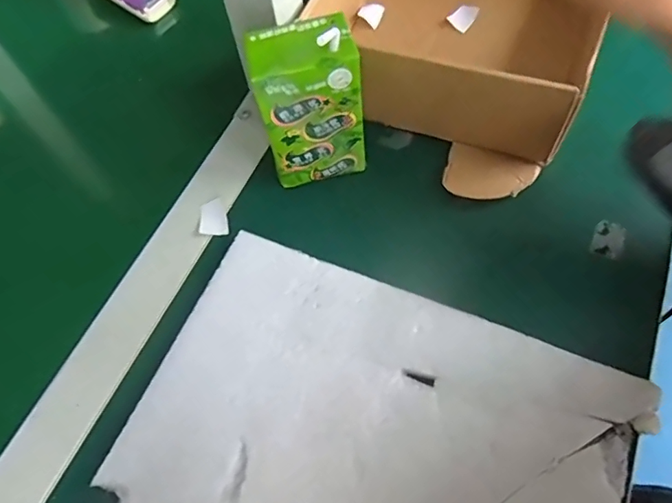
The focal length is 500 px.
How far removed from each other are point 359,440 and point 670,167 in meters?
0.22

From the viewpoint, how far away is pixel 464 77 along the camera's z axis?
0.32 meters

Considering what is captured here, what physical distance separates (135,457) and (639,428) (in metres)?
0.29

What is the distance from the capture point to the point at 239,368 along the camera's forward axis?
0.995 ft

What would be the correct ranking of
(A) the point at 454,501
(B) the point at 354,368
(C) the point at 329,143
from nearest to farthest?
(A) the point at 454,501 < (B) the point at 354,368 < (C) the point at 329,143

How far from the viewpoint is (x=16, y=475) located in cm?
29.2

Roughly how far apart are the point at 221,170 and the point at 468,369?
22.8 cm

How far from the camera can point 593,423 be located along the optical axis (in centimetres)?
27.7

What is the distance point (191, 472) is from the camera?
0.912 ft

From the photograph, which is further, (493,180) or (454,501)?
(493,180)

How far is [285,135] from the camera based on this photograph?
32.8cm

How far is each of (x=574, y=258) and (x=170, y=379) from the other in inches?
10.98

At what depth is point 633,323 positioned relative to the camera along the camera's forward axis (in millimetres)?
313

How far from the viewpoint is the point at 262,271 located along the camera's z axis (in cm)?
33.2

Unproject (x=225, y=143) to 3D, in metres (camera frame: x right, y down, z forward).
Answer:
(-0.086, -0.085, 0.391)

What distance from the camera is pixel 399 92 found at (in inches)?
14.11

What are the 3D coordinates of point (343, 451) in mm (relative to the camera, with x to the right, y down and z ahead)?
(4, 113, 279)

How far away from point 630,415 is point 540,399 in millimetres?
53

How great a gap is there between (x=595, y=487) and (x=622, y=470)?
0.02 metres

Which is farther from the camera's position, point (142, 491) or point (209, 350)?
point (209, 350)

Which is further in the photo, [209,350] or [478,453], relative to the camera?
[209,350]

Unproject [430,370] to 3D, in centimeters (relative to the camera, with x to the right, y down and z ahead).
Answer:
(5.7, 7.2, 29.8)

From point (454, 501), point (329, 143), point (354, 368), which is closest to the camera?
point (454, 501)
